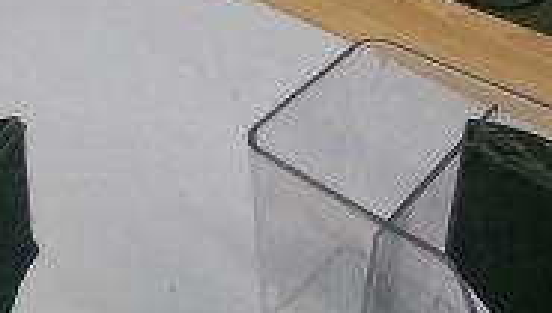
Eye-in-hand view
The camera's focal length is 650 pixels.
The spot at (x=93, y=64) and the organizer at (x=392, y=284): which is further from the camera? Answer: the spot at (x=93, y=64)
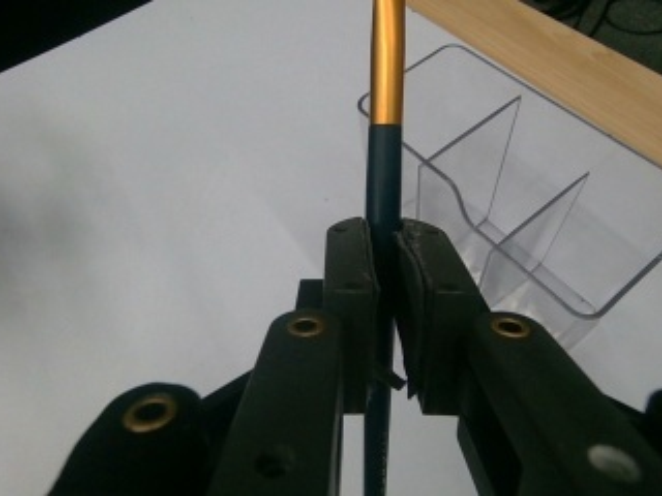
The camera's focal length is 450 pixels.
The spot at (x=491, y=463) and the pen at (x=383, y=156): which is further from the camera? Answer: the pen at (x=383, y=156)
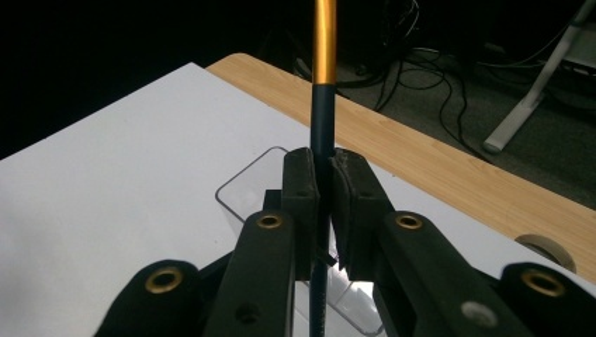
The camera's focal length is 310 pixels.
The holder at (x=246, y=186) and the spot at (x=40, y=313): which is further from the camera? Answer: the spot at (x=40, y=313)
